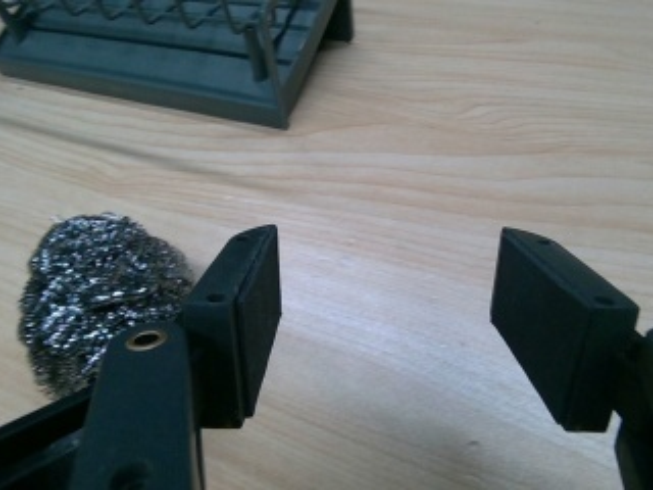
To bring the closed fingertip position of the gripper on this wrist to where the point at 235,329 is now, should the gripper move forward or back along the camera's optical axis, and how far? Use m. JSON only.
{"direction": "back", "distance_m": 0.038}

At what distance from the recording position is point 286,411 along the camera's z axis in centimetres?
14.2

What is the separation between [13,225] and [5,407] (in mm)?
96

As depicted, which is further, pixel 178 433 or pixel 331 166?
pixel 331 166

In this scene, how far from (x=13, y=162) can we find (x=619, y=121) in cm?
31.3

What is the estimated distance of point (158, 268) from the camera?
0.431 ft

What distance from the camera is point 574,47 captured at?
24.4cm

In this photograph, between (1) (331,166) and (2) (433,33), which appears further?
(2) (433,33)

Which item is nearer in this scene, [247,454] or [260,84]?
[247,454]

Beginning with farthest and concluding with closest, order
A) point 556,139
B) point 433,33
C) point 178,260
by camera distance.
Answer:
point 433,33, point 556,139, point 178,260

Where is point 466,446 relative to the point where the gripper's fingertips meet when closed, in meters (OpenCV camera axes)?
(0.026, 0.052, 0.016)

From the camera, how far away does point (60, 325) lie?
0.384 ft

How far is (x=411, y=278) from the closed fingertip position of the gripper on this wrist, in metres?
0.057

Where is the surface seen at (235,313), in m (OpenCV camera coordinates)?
(-0.015, 0.011, 0.074)

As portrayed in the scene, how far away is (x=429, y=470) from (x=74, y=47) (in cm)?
31.0

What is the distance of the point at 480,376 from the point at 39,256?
136 millimetres

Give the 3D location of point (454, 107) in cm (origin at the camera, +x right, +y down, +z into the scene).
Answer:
(6.6, -7.1, 22.5)

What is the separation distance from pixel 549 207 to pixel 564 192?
1.1 centimetres

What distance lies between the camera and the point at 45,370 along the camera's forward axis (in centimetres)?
11.9

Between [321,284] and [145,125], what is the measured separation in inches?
6.00

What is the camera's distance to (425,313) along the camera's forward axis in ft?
0.512

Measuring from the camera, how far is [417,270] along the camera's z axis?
0.168m

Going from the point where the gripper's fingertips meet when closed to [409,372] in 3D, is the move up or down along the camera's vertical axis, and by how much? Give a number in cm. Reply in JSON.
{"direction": "down", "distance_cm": 3.5}

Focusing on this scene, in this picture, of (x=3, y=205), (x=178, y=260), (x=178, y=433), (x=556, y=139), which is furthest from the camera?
(x=3, y=205)

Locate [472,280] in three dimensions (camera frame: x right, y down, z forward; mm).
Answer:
(54, 13, 161)

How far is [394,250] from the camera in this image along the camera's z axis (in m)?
0.175

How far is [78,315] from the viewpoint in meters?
0.118
